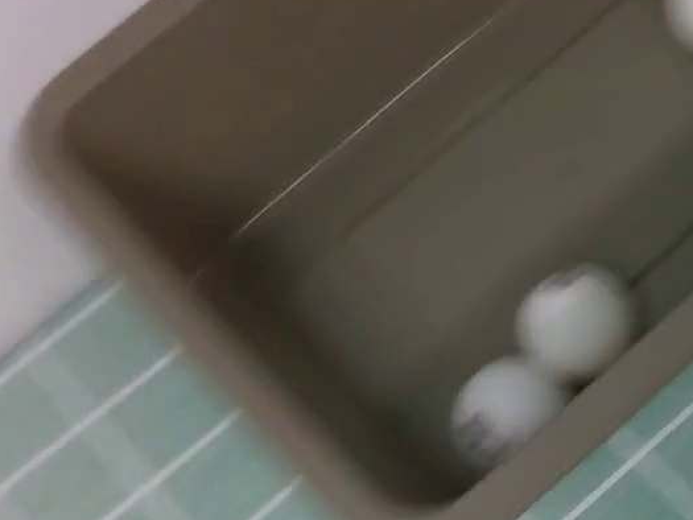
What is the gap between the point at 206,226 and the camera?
1.593 feet

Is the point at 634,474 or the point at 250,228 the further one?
the point at 250,228

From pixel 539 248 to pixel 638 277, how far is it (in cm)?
4.1

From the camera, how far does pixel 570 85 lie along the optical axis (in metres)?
0.49

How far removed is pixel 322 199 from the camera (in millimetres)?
496

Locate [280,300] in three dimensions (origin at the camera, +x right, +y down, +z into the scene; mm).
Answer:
(-25, 16, 478)

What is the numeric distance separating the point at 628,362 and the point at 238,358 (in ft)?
0.38

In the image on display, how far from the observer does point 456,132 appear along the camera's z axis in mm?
494

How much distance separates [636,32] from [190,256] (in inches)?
8.00

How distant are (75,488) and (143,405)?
0.04 metres

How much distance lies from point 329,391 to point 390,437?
0.094 ft

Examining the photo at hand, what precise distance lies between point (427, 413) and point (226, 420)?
7.9cm

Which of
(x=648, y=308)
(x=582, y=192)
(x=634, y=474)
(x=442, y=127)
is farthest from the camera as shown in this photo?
(x=442, y=127)

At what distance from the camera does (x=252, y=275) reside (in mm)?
488

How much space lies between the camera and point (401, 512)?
33.1 centimetres

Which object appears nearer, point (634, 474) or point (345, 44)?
point (634, 474)

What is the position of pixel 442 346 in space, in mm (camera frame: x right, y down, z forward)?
(36, 32, 448)

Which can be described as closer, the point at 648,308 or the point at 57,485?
the point at 648,308

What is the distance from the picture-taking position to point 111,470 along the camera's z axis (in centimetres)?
46.7

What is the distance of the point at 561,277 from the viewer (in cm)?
44.6

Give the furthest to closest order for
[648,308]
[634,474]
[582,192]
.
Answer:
1. [582,192]
2. [648,308]
3. [634,474]

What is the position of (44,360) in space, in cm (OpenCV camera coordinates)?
(-11.8, 4.1, 50.0)

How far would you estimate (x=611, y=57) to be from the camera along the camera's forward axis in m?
0.49
